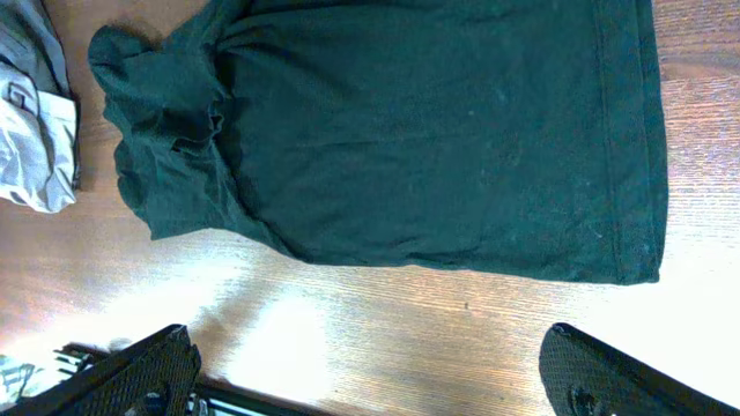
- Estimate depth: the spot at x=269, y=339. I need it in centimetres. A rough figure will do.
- Looks like 42 centimetres.
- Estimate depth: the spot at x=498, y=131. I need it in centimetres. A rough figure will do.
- Looks like 29 centimetres.
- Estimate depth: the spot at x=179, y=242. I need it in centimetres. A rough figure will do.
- Looks like 46 centimetres.
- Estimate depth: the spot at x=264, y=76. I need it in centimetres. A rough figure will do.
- Looks like 37 centimetres.
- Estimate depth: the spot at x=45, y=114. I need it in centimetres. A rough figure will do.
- Looks like 48 centimetres.
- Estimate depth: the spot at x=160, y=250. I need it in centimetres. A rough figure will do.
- Looks like 48 centimetres.
